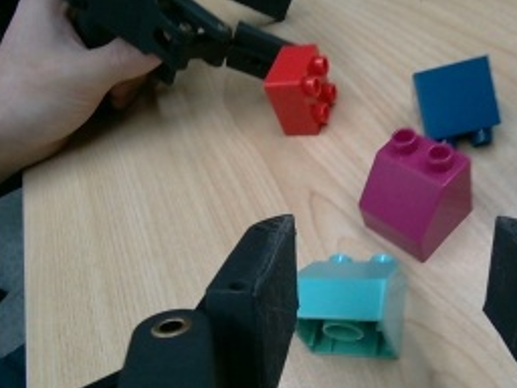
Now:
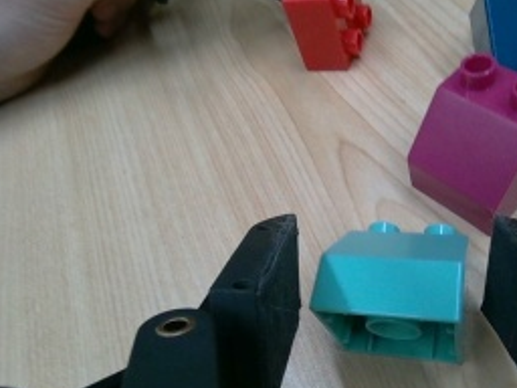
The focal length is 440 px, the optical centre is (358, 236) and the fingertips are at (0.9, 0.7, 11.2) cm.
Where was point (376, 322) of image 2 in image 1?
[333, 326]
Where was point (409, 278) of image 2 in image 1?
[360, 292]
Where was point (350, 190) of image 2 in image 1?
[317, 231]
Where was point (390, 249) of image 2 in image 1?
[345, 273]
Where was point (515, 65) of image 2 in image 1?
[438, 133]
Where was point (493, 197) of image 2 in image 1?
[418, 234]
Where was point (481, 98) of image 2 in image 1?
[408, 160]
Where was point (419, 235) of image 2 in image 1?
[366, 263]
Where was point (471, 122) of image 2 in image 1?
[401, 178]
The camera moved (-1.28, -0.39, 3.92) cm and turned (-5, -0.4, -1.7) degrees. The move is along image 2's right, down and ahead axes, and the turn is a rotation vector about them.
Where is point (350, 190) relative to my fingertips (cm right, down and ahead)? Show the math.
In image 1: (317, 231)
Lens distortion: small
Corrected for the turn = (317, 231) rotated by (5, 0.4, 1.7) degrees = (321, 191)
Parallax in x = 321 - 350 = -29 px
Pixels from centre = 321 - 358 = -37 px
Depth = (focal length * move right - pixels from centre * move ahead) / parallax = (440 * (-1.28) - (-37) * 3.92) / (-29) = (-563.2 - (-145.04)) / (-29) = -418.16 / (-29) = 14.4 cm
Right of the camera = (x - centre x) * depth / focal length = (350 - 358) * 14.4 / 440 = -0.3 cm
Down from the camera = (y - centre y) * depth / focal length = (190 - 236) * 14.4 / 440 = -1.5 cm
From the fingertips = (right, down, depth) - fingertips = (-0.3, -1.5, 14.4) - (0.9, 0.7, 11.2) = (-1.2, -2.2, 3.2) cm
Between the fingers? no
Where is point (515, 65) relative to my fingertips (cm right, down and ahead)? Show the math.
In image 1: (438, 133)
Lens distortion: small
Corrected for the turn = (438, 133) rotated by (5, 0.4, 1.7) degrees = (447, 94)
Parallax in x = 447 - 515 = -68 px
Pixels from centre = 447 - 358 = 89 px
Depth = (focal length * move right - pixels from centre * move ahead) / parallax = (440 * (-1.28) - 89 * 3.92) / (-68) = (-563.2 - 348.88) / (-68) = -912.08 / (-68) = 13.4 cm
Right of the camera = (x - centre x) * depth / focal length = (515 - 358) * 13.4 / 440 = 4.8 cm
Down from the camera = (y - centre y) * depth / focal length = (65 - 236) * 13.4 / 440 = -5.2 cm
From the fingertips = (right, down, depth) - fingertips = (4.8, -5.2, 13.4) - (0.9, 0.7, 11.2) = (3.9, -5.9, 2.2) cm
Between the fingers? no
